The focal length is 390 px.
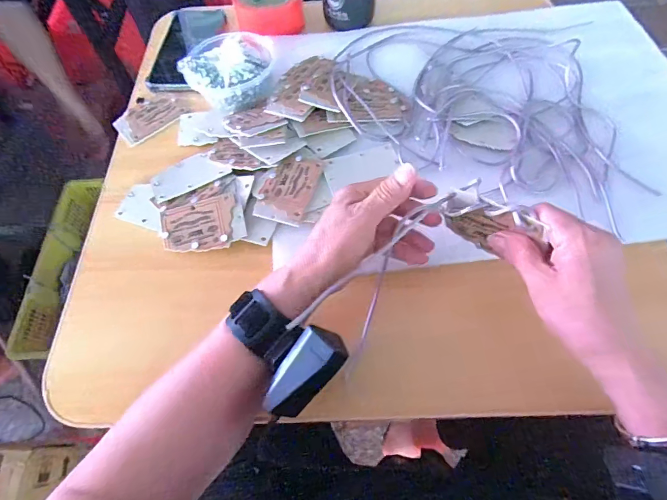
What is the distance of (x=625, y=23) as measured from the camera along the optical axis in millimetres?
515

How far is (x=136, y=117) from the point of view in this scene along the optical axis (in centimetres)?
49.0

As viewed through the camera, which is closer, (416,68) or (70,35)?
(416,68)

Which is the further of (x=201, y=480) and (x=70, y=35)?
(x=70, y=35)

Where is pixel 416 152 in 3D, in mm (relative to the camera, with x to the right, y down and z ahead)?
(93, -109, 431)

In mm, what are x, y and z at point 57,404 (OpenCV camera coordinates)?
(-241, 135, 338)

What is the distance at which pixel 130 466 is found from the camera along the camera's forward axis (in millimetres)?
271

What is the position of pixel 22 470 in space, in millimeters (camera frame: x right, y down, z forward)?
(-422, 300, 526)

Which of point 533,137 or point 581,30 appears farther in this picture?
point 581,30

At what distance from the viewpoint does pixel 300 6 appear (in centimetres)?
56.3

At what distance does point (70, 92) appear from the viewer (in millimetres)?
1245

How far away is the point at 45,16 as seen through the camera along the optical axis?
114.6 cm

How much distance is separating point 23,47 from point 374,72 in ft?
3.820

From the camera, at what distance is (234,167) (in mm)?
428

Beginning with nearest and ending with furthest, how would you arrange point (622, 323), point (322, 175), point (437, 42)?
point (622, 323), point (322, 175), point (437, 42)

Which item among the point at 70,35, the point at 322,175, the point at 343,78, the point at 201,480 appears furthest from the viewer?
the point at 70,35

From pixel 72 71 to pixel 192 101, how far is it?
1045 millimetres

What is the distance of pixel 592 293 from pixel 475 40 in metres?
0.402

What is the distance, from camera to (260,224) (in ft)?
1.300

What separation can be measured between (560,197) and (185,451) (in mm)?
412

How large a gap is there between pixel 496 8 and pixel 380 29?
221 millimetres

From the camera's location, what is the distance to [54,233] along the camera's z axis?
3.166 ft

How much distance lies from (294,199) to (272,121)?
0.102m
